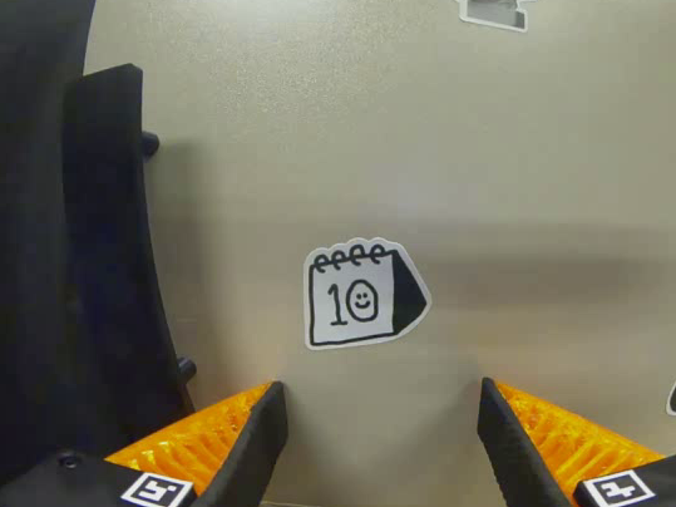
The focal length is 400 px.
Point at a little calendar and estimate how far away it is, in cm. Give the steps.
Position in the image: (369, 299)
Edges: (305, 296), (424, 287)
Apparent span = sqrt((424 - 305)^2 + (296 - 287)^2) = 119 px
True span ≈ 4.4 cm
Distance from the camera = focal length * true span / apparent span = 400 * 4.4 / 119 = 14.8 cm
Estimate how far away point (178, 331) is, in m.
0.146
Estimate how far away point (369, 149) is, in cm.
14.3
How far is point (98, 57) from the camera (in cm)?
13.9
